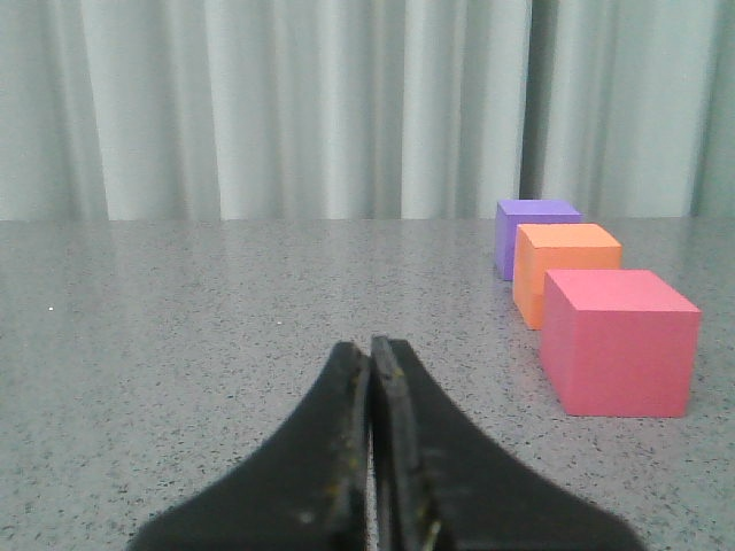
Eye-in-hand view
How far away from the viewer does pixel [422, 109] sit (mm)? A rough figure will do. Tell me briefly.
Around 663 mm.
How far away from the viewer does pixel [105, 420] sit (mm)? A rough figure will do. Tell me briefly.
Around 295 mm.
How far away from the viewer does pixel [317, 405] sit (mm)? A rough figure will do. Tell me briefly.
Around 87 mm.
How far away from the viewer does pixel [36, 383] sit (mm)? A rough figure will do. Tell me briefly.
Around 332 mm.
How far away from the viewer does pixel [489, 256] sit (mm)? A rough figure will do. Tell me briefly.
Around 550 mm.
